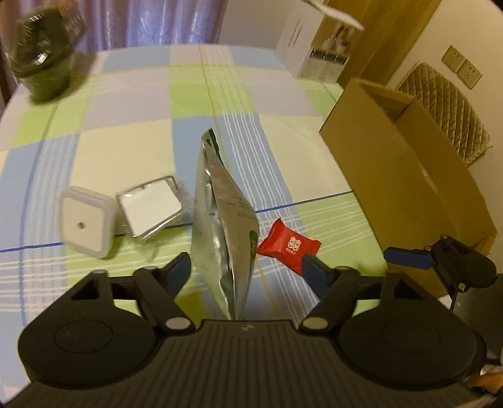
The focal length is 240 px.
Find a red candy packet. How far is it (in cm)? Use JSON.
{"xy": [288, 245], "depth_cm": 25.6}
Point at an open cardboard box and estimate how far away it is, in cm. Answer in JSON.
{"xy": [418, 176], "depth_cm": 23.2}
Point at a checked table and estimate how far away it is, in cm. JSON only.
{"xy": [132, 104], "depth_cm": 32.8}
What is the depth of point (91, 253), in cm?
19.7
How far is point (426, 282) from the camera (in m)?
0.23
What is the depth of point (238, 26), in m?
0.91
